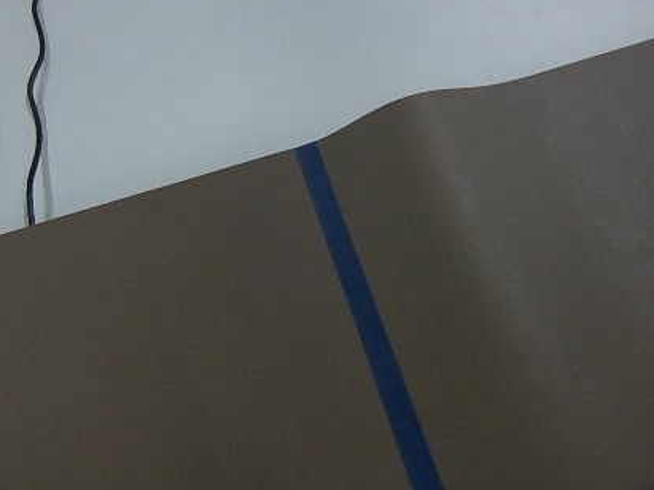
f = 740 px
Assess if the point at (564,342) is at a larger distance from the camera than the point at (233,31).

no

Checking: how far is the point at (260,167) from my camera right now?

approximately 32.7 cm

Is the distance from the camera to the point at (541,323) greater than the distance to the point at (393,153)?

no

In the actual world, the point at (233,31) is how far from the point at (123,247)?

approximately 25.2 cm

